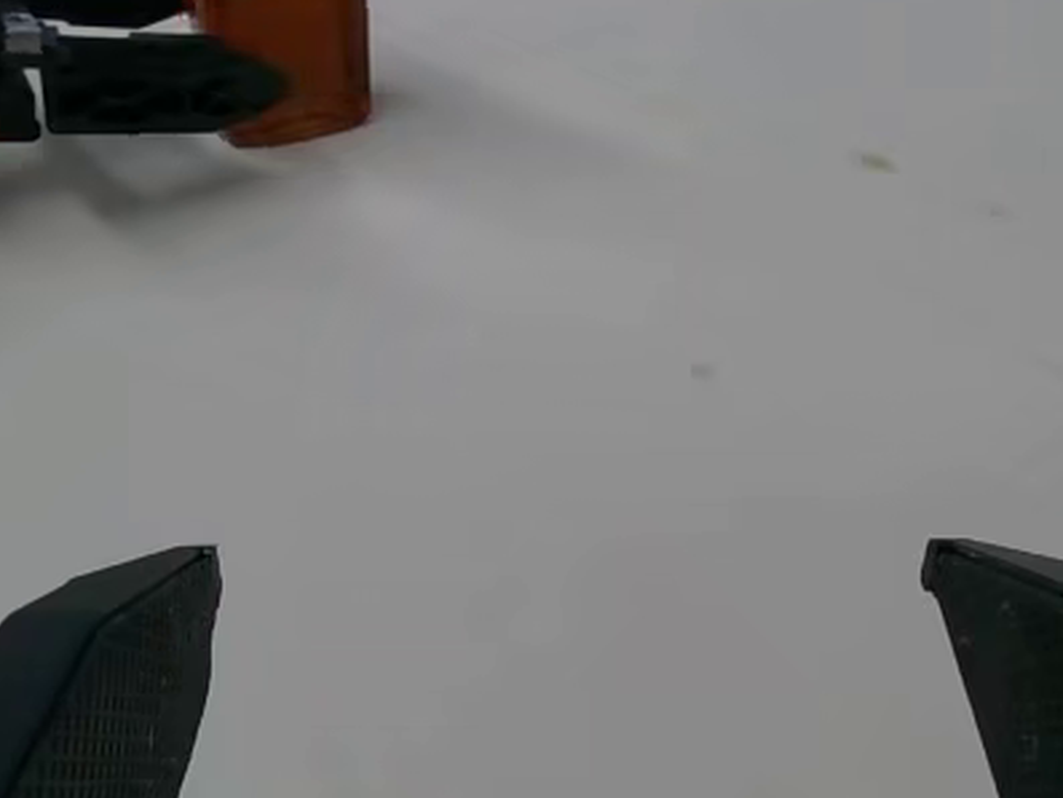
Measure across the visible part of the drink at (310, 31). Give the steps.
Real size ~ 5.1 cm
Edge pixels: (219, 36), (366, 29)
Size in pixels = sqrt((366 - 219)**2 + (36 - 29)**2) = 147 px
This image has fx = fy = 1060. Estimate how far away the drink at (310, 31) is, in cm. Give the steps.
Depth = focal length * real size / size in pixels = 1060 * 5.1 / 147 = 36.8 cm
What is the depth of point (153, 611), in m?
0.086
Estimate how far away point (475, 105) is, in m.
0.393
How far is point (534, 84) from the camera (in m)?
0.405
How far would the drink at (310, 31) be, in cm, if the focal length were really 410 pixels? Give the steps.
Depth = focal length * real size / size in pixels = 410 * 5.1 / 147 = 14.2 cm
